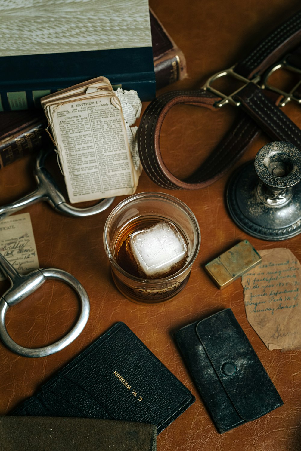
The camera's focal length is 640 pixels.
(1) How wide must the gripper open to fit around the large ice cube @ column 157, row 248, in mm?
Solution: 49 mm
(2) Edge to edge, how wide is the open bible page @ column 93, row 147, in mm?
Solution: 71 mm
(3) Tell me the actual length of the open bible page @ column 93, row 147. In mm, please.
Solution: 102 mm
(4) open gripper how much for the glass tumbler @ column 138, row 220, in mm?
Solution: 91 mm
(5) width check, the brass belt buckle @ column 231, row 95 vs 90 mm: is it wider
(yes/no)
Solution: no
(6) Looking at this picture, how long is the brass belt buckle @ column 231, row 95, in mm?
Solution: 65 mm
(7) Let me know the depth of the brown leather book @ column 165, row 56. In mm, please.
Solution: 690 mm
